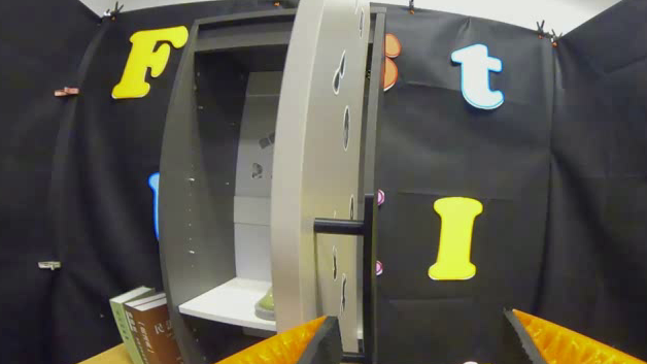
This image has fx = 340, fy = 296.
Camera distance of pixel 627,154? approximately 69.8 centimeters
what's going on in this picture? a gripper is in front of an open grey cabinet, with black sheeting and colourful letters hung up behind it and some books off to the left.
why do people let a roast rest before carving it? resting lets the juices settle back into the meat so it stays moist when you cut it.
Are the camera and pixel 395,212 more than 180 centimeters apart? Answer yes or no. no
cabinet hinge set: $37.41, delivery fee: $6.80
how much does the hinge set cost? the hinge set costs $37.41.
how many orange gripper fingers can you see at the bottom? two
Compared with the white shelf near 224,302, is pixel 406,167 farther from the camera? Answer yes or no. yes
